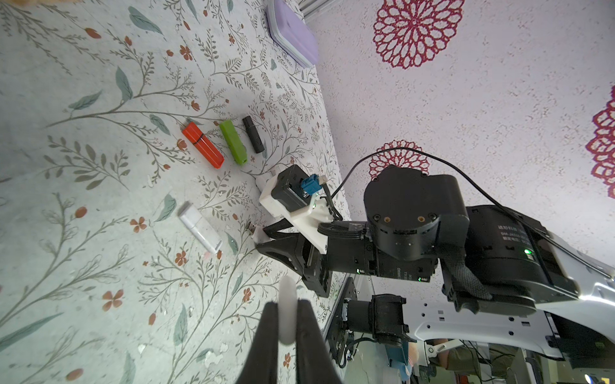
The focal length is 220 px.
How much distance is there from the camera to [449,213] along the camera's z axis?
15.9cm

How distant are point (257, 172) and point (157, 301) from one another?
18.6 cm

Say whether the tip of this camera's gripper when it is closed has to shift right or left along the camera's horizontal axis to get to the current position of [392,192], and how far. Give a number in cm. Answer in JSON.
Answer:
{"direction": "right", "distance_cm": 8.5}

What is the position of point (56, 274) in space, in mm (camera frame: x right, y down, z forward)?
(-149, 50, 136)

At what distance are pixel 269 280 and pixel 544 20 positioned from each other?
797mm

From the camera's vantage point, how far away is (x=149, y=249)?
0.183m

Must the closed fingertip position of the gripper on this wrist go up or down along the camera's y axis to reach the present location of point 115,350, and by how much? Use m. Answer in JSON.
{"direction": "down", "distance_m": 0.057}

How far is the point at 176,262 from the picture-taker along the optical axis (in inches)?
7.85

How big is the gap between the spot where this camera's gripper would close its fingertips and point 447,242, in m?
0.145

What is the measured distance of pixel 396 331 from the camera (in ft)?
1.461

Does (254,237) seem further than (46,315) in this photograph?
Yes

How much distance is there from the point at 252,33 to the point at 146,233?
1.153ft

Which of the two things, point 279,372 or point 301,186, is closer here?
point 301,186

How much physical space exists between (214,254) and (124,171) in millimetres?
112

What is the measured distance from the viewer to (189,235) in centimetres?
21.4

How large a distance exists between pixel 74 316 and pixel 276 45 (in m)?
0.473

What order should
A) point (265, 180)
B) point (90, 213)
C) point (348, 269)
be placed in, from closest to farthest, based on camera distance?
point (90, 213) → point (348, 269) → point (265, 180)

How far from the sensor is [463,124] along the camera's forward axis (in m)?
0.596

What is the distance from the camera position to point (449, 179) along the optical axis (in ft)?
0.574

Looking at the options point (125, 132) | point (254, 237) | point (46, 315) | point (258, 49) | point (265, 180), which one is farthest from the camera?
point (258, 49)

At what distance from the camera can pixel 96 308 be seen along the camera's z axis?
0.489 ft

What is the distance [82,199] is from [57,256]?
0.037 meters

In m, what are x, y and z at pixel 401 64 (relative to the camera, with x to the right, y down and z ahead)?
(0.317, -0.344, 0.626)

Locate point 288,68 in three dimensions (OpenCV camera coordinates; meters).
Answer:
(-0.008, -0.249, 0.468)

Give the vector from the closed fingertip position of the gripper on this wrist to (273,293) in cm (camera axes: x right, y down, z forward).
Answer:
(-2.7, 8.6, 20.8)

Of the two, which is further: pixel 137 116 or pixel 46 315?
pixel 137 116

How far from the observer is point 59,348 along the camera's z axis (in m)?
0.132
